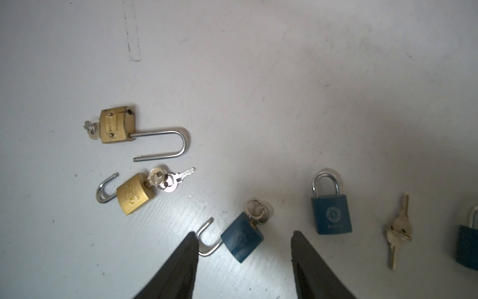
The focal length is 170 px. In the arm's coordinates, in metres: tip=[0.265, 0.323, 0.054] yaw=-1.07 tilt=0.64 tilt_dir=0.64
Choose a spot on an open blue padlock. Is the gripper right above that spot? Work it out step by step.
Open blue padlock: at (240, 239)
Where the gripper would land: (248, 223)
Offset right in the image ≈ -0.007 m
Offset up in the image ≈ -0.010 m
Image right, in the arm's axes = (cos(yaw), sin(yaw)) = (cos(-1.07), sin(-1.07)) = (0.480, -0.877)
Image up, in the arm's axes = (-sin(yaw), cos(yaw)) = (0.877, 0.480)
Move = offset right × image right + offset up × image up = -0.007 × (0.480, -0.877) + (-0.010) × (0.877, 0.480) = (-0.012, 0.001) m
New position = tip + move = (0.265, 0.323) + (-0.012, 0.001) = (0.253, 0.324) m
Length of the move = √((-0.012)² + 0.001²) = 0.012 m
Lined up (within 0.02 m)? 0.012 < 0.02, so yes
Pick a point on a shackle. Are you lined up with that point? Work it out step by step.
Shackle: at (213, 248)
Where the gripper would land: (248, 223)
Offset right in the image ≈ -0.030 m
Offset up in the image ≈ -0.021 m
Image right, in the arm's axes = (cos(yaw), sin(yaw)) = (cos(-1.07), sin(-1.07)) = (0.480, -0.877)
Image up, in the arm's axes = (-sin(yaw), cos(yaw)) = (0.877, 0.480)
Move = offset right × image right + offset up × image up = -0.030 × (0.480, -0.877) + (-0.021) × (0.877, 0.480) = (-0.033, 0.016) m
New position = tip + move = (0.265, 0.323) + (-0.033, 0.016) = (0.232, 0.339) m
Length of the move = √((-0.033)² + 0.016²) = 0.037 m
Lined up (within 0.02 m)? 0.037 ≥ 0.02, so no
